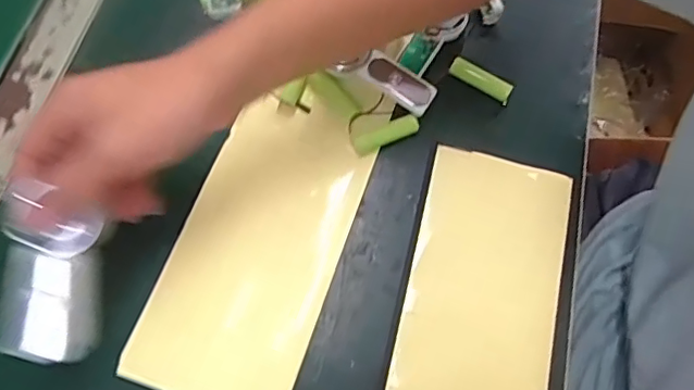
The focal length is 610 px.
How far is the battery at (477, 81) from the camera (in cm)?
48.0
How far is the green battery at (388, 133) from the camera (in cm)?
45.5
